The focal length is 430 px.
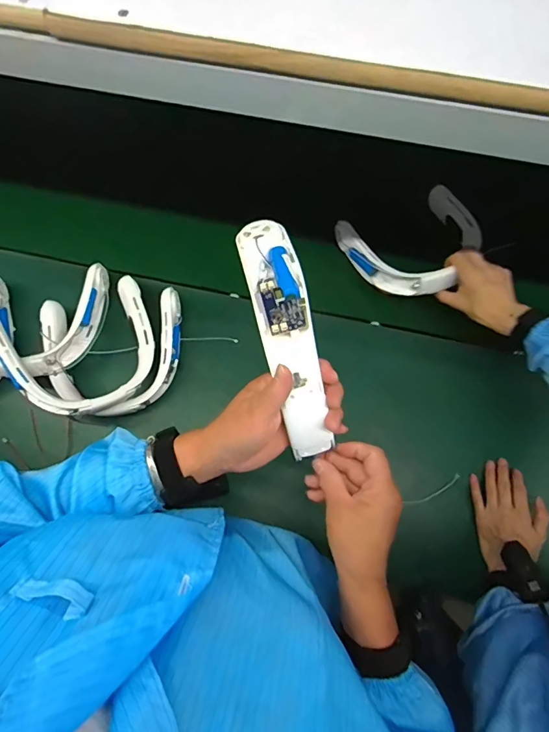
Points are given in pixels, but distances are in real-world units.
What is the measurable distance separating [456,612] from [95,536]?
0.747 m

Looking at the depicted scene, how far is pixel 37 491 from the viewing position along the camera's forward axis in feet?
1.287

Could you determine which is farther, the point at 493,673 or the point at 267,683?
the point at 493,673

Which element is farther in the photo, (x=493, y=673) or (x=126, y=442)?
(x=493, y=673)

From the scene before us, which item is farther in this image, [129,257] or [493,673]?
[129,257]

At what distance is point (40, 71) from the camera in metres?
0.362

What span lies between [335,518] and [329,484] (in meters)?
0.032

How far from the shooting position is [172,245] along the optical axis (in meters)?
0.779

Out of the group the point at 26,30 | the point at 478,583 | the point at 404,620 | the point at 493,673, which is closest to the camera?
the point at 26,30

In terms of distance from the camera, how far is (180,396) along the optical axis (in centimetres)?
72.5

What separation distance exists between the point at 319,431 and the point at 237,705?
0.222 meters

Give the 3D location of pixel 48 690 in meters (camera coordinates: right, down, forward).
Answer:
(-0.096, 0.138, 0.183)

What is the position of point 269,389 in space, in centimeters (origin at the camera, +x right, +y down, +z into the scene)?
(-0.4, 2.0, 36.4)

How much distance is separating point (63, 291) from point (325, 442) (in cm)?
58.2

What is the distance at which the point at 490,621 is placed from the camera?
53.0cm

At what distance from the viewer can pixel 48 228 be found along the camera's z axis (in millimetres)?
773

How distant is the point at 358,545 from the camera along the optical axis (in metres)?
0.376

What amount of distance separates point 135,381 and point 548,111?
0.587 m

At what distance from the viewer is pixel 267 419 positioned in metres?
0.372

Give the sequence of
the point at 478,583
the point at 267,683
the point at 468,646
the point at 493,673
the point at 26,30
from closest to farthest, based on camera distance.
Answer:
the point at 267,683 < the point at 26,30 < the point at 493,673 < the point at 468,646 < the point at 478,583

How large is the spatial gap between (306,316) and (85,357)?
0.467 m

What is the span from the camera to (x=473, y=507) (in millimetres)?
648

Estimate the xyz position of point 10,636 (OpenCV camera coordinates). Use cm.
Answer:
(-13.0, 13.3, 21.2)
